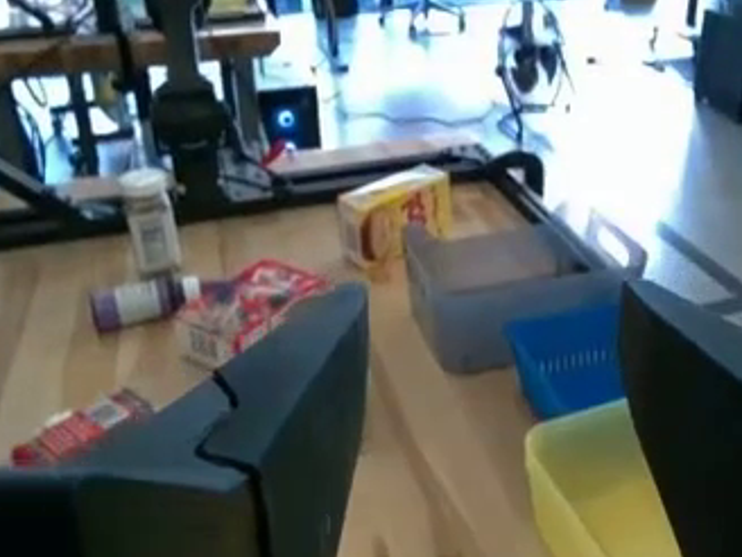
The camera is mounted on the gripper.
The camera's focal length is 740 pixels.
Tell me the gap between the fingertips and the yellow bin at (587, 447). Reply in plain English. About 41.0 cm from the yellow bin at (587, 447).
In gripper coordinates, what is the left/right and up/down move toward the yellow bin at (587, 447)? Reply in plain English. The gripper should go 8.6 cm right and 26.7 cm down.
